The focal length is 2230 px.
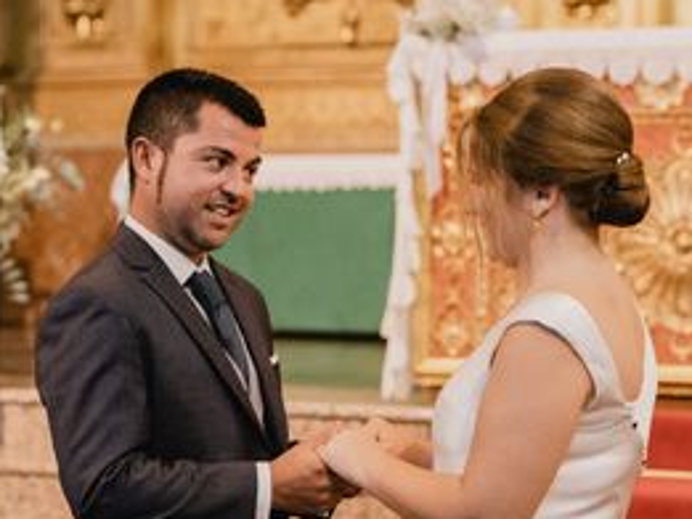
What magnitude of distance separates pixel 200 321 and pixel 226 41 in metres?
7.49

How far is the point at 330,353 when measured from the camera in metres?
9.11

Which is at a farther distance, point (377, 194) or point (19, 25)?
point (19, 25)

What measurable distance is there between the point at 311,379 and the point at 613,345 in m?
5.20

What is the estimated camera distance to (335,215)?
9211 mm

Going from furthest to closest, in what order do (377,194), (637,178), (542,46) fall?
(377,194) > (542,46) > (637,178)

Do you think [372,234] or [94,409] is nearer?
[94,409]

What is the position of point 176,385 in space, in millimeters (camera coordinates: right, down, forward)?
(-234, 174, 3080)

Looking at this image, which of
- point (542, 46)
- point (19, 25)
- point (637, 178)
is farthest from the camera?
point (19, 25)

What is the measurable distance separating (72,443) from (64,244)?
7.37 meters

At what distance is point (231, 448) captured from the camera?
3.12 meters

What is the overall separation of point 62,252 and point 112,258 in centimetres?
727

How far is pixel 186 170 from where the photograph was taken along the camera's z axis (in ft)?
10.1

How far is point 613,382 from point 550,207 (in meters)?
0.24

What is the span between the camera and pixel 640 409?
2964 millimetres

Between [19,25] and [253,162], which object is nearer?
[253,162]

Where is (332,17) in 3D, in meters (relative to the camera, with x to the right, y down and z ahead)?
(-0.06, -1.11, 10.24)

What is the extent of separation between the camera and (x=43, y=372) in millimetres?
3087

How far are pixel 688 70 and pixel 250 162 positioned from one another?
3687 mm

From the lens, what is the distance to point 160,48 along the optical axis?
10.7m

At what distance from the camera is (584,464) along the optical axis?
2908mm

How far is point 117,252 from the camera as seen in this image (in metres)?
3.10

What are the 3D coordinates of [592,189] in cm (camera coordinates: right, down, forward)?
(32, -9, 290)
